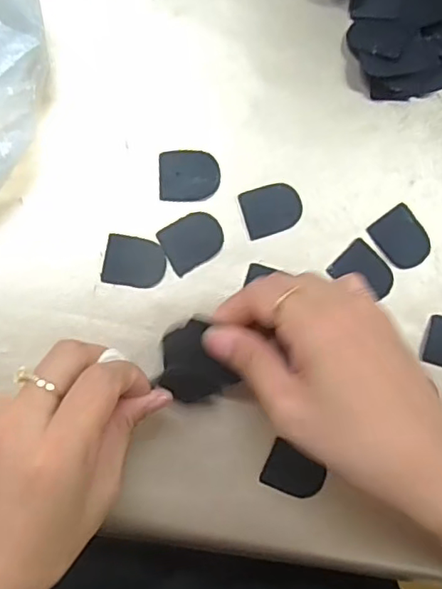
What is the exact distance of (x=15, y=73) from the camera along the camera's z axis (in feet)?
0.900

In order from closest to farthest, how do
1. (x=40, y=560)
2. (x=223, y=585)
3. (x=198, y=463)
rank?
(x=40, y=560)
(x=198, y=463)
(x=223, y=585)

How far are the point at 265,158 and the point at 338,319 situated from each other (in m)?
0.122

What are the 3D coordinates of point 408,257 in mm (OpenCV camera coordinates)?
(107, -21, 339)

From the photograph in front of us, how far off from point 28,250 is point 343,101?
0.200 m

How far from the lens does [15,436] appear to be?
218 mm

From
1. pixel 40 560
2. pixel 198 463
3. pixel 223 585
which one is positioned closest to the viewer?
pixel 40 560

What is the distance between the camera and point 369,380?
238 mm

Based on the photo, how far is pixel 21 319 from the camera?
299mm

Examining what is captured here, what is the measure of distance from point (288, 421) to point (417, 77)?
212 millimetres

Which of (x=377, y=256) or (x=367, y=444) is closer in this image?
(x=367, y=444)

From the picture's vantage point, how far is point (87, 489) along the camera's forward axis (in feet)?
0.762

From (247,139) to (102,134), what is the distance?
8.2cm

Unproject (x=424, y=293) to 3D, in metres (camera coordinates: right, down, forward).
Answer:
(0.117, 0.000, 0.341)

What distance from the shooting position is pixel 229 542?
0.316 meters

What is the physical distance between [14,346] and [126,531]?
118 millimetres

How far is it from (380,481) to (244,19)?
258 millimetres

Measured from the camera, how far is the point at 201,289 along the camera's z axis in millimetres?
318

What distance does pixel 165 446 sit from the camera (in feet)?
1.010

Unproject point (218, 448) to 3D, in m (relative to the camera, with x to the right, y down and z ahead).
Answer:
(-0.002, 0.086, 0.314)

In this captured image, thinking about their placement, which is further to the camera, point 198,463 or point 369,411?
point 198,463

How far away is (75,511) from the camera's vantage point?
0.229 metres

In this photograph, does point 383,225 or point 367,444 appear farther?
point 383,225
